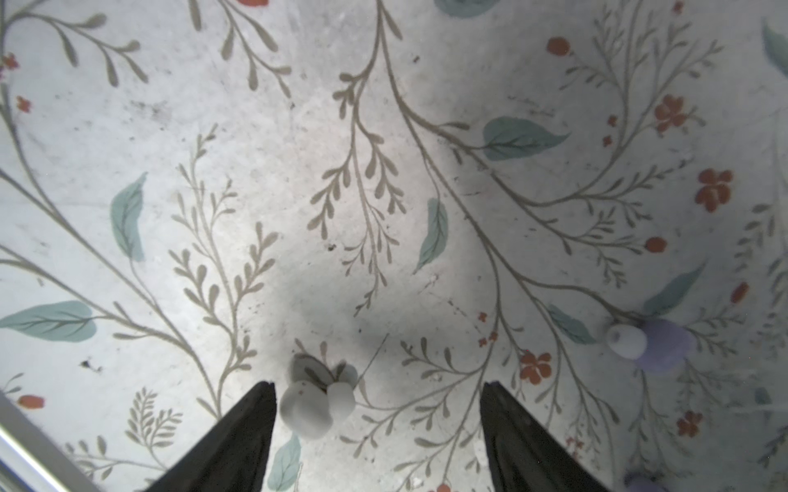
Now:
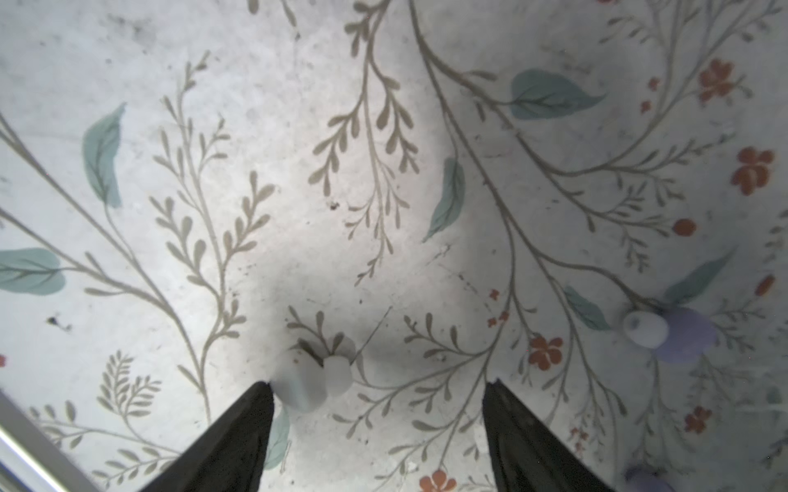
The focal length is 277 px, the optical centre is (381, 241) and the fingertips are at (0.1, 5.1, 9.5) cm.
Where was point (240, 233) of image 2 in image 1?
[249, 277]
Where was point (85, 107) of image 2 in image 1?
[112, 178]
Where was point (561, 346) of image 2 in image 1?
[549, 360]
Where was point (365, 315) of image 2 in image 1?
[364, 343]
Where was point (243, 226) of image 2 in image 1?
[251, 270]
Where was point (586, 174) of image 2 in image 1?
[558, 204]
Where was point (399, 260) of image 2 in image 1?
[393, 291]
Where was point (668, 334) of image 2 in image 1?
[647, 345]
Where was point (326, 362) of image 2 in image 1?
[330, 388]
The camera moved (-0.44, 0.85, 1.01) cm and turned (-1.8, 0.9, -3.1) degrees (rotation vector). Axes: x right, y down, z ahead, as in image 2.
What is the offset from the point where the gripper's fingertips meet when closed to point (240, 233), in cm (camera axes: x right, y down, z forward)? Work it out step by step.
Match in image 1: (249, 277)
Lens distortion: small, but non-square pixels can throw off triangulation
Estimated depth ≈ 8.8 cm
Right of the camera = (x − centre x) × depth ÷ focal length = (240 − 381) × 8.8 ÷ 277 = -4.5 cm
Down from the camera = (y − centre y) × depth ÷ focal length = (233 − 241) × 8.8 ÷ 277 = -0.3 cm
From the fingertips = (right, down, depth) − fingertips = (-4.5, -0.3, 8.8) − (0.1, 5.1, 9.5) = (-4.6, -5.4, -0.7) cm
Between the fingers? no
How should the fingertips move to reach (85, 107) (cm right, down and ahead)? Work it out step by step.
Match in image 1: (112, 178)
Lens distortion: small, but non-square pixels can throw off triangulation
Estimated depth ≈ 7.7 cm
Right of the camera ≈ -8.3 cm
Down from the camera ≈ -3.5 cm
From the fingertips = (right, down, depth) − fingertips = (-8.3, -3.5, 7.7) − (0.1, 5.1, 9.5) = (-8.4, -8.6, -1.8) cm
Between the fingers? no
